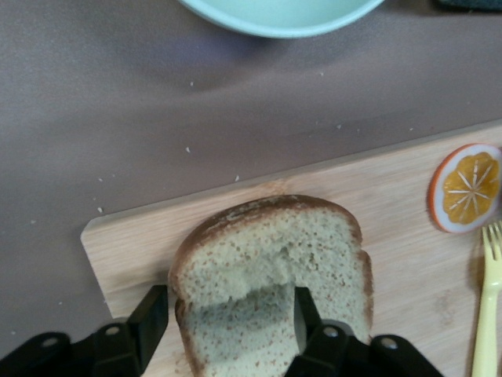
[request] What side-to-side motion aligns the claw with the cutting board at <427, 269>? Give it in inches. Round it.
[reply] 5 in to the right.
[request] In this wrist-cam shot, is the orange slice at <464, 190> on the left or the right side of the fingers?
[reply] Right.
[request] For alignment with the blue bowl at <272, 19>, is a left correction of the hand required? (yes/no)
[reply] No.
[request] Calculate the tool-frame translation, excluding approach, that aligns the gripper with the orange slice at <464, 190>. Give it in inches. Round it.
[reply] 6 in to the right, 2 in up.
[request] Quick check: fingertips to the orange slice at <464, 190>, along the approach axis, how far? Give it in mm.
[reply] ~29 mm.
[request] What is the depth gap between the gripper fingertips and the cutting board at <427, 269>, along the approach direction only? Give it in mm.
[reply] ~39 mm.
